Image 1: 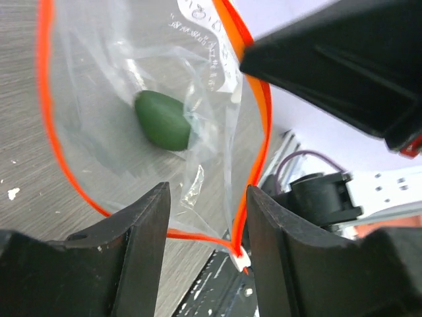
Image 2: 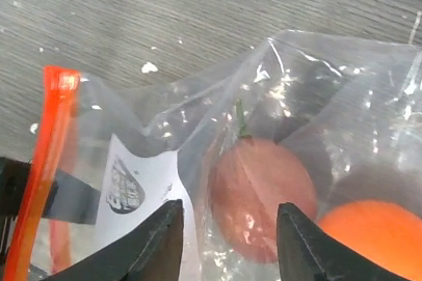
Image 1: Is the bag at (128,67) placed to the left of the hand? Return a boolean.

true

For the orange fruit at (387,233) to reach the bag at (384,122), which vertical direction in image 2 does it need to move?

up

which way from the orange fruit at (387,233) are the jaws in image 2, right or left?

left

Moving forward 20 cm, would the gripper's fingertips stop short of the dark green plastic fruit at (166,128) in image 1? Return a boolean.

false

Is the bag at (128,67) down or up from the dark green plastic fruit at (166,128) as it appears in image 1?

up

